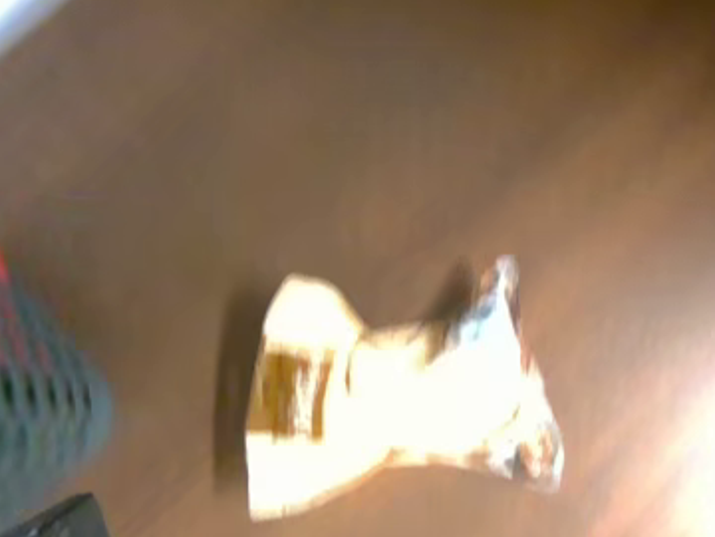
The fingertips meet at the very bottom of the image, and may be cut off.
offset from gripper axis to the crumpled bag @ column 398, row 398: left by 39 mm / down by 185 mm
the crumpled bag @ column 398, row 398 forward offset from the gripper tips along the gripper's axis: 309 mm
